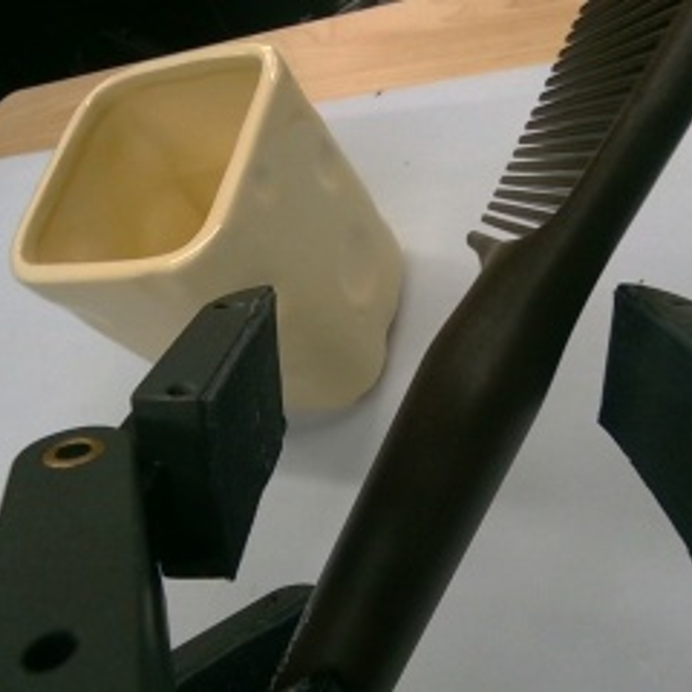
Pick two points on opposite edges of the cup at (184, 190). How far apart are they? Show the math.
Actual size ≈ 12.7 cm
Opposite edges: (64, 135), (399, 291)
Size in pixels = √((399 - 64)² + (291 - 135)²) = 370 px
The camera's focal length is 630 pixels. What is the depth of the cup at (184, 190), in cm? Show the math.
Distance from the camera = focal length × actual size / size in pixels = 630 × 12.7 / 370 = 21.6 cm
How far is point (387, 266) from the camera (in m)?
0.244
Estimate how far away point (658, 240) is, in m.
0.235
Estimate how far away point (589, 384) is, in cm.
22.1
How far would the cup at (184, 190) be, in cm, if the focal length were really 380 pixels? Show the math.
Distance from the camera = focal length × actual size / size in pixels = 380 × 12.7 / 370 = 13.0 cm
